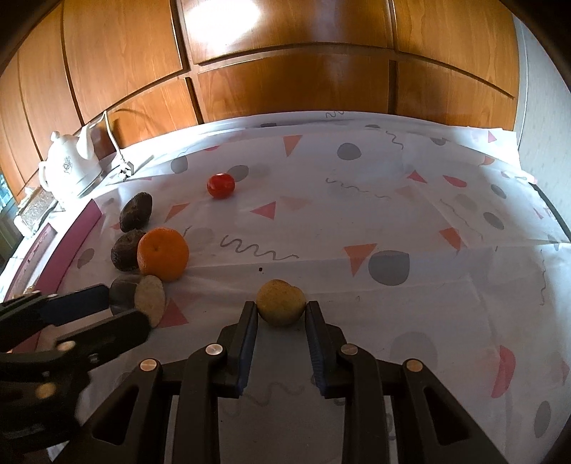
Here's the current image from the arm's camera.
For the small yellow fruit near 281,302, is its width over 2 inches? No.
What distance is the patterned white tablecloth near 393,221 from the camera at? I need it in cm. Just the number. 16.6
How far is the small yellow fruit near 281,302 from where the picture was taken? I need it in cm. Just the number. 11.1
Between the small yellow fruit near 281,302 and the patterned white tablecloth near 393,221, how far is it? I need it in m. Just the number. 0.120
